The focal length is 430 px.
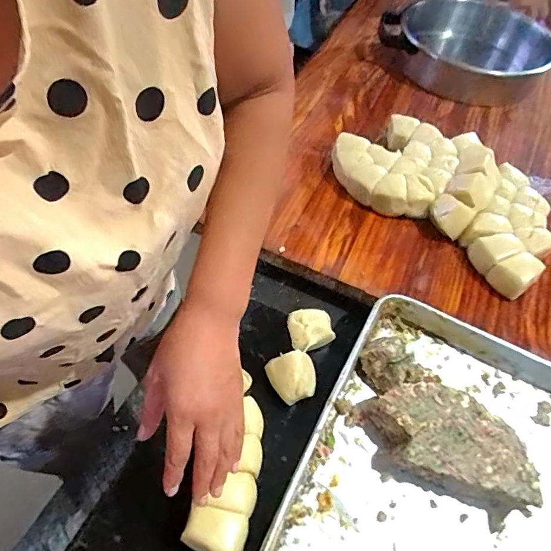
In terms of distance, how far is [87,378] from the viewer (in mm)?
478

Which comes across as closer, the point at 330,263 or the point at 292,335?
the point at 292,335

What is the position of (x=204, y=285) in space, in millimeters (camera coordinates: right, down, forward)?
(-62, 10, 366)

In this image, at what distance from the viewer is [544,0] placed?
1139mm

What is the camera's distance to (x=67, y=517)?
45.3 cm

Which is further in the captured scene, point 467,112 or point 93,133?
point 467,112

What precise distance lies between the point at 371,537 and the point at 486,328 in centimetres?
31.6

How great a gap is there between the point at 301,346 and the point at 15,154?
402mm

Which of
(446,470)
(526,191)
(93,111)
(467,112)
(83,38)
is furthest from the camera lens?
(467,112)

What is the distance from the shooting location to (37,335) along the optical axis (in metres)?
0.265

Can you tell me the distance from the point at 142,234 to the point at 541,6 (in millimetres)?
1288

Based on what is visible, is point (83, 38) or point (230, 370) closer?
point (83, 38)

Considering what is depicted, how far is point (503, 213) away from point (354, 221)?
225mm

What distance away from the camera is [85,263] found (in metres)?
0.253

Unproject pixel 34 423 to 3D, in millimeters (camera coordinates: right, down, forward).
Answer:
(-291, 180, 492)

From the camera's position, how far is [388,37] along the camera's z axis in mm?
1019

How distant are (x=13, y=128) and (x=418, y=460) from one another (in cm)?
47.9

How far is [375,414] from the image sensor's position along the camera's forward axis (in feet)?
1.711

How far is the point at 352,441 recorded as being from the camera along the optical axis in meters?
0.519

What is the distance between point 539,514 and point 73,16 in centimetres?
62.8

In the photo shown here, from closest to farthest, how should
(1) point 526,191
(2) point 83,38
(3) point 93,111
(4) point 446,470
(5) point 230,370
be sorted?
(2) point 83,38 < (3) point 93,111 < (5) point 230,370 < (4) point 446,470 < (1) point 526,191

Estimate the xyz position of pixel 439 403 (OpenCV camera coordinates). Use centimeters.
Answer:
(19.2, 15.1, 51.0)

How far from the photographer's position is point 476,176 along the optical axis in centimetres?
69.9
